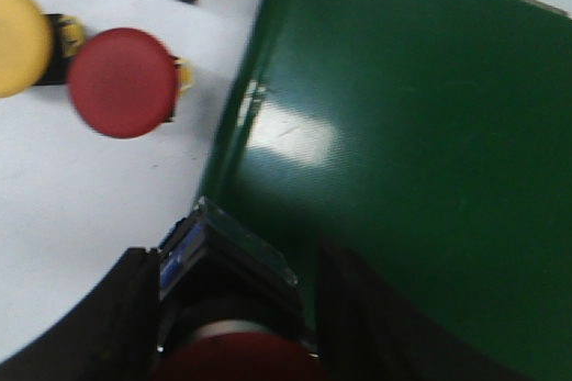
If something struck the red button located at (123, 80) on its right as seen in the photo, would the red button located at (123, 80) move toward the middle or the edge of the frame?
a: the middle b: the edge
b
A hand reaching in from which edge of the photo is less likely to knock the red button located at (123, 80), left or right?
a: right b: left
a
